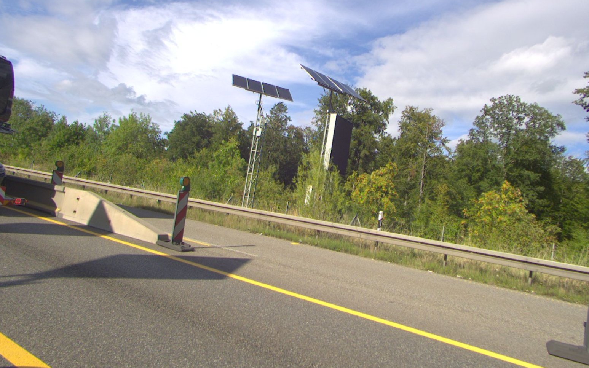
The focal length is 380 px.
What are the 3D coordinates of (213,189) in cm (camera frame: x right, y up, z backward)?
(-583, -41, -2716)

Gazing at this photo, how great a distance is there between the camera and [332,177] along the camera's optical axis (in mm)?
13022

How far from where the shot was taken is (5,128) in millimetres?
10131

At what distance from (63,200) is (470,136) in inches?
2397

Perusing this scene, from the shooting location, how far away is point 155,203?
1657cm

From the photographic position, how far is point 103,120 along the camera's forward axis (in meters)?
58.4

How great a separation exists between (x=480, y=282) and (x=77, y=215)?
10.2 metres

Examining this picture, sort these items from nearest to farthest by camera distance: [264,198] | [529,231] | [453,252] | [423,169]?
1. [453,252]
2. [529,231]
3. [264,198]
4. [423,169]

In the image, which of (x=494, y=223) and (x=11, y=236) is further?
(x=494, y=223)

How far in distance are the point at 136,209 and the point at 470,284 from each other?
1249 cm

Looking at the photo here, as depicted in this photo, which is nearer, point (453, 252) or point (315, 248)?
point (453, 252)

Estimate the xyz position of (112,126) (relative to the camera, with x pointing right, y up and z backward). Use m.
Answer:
(-27.54, 8.36, -57.93)

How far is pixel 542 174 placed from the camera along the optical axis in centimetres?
6517

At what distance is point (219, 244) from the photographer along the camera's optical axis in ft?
30.8

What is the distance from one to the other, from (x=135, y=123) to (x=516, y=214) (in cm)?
4808

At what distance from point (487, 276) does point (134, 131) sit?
52.4 meters

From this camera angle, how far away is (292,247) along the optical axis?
34.0ft

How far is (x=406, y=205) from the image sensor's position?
58.8 meters

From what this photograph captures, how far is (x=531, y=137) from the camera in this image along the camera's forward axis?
2189 inches

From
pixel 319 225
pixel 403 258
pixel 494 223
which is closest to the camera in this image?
pixel 403 258

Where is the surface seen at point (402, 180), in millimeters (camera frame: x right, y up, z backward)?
(16792, 562, -57791)

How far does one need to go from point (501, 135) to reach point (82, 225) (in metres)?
63.1
